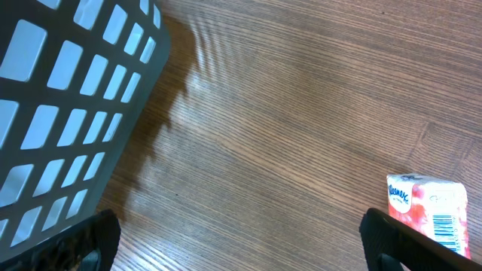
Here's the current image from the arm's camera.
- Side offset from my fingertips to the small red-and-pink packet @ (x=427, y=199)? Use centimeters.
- To line the gripper up with the small red-and-pink packet @ (x=427, y=199), it needs to move 12.5 cm to the right.
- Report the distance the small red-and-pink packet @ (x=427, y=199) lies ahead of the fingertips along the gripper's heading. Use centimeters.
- The forward distance from the fingertips along the gripper's pointing direction to the small red-and-pink packet @ (x=427, y=199) is 5.7 cm.
